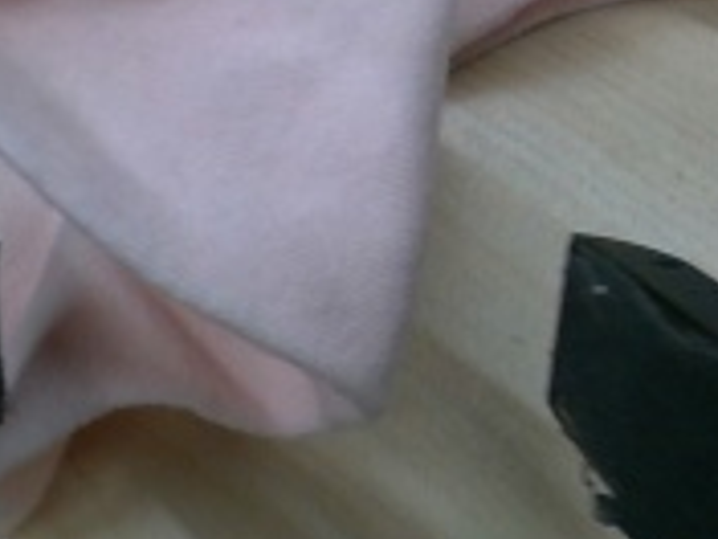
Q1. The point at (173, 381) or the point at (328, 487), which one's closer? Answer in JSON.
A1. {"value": "point at (173, 381)"}

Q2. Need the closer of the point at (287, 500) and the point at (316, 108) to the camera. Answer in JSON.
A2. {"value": "point at (316, 108)"}

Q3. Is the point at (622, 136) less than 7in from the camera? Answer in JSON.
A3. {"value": true}

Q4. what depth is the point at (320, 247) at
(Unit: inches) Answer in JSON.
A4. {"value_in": 2.9}

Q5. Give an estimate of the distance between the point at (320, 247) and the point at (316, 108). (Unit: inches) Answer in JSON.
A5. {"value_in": 0.5}

